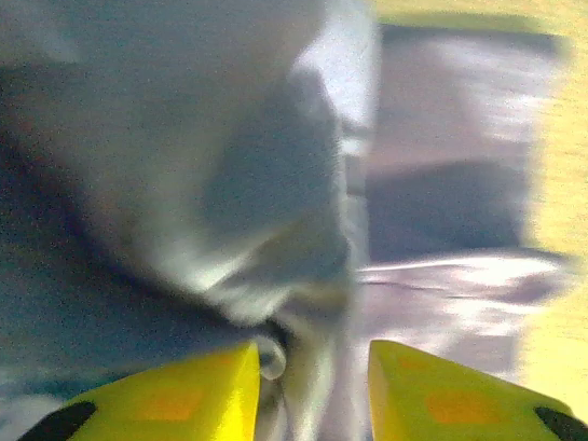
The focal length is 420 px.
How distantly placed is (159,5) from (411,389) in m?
0.19

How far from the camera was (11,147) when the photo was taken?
0.18m

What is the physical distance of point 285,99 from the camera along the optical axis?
183 mm

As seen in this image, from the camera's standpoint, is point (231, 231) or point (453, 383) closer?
point (453, 383)

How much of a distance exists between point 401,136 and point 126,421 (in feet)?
0.57

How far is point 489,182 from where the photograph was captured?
0.20 m

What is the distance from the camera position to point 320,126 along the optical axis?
0.18 metres

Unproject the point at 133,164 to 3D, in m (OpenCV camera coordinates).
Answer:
(-0.066, -0.023, 0.173)

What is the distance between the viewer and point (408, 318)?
209 millimetres

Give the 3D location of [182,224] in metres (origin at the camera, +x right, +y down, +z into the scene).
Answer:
(-0.046, 0.002, 0.174)

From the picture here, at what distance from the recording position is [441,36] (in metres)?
0.20

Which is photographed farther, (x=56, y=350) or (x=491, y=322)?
(x=491, y=322)

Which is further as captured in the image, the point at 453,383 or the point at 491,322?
the point at 491,322

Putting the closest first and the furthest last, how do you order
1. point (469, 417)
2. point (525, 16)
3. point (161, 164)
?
point (469, 417) → point (161, 164) → point (525, 16)

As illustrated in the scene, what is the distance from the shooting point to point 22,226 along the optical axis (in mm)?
181

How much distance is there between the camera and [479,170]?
0.20 meters

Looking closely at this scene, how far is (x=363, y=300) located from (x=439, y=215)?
57 millimetres

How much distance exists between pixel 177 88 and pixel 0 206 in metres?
0.09

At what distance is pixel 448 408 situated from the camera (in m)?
0.07

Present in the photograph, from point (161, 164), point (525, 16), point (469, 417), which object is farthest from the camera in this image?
point (525, 16)

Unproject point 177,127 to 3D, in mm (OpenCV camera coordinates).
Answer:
(-48, -39, 175)

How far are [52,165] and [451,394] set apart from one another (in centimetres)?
17.3

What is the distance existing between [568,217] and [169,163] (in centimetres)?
19.6
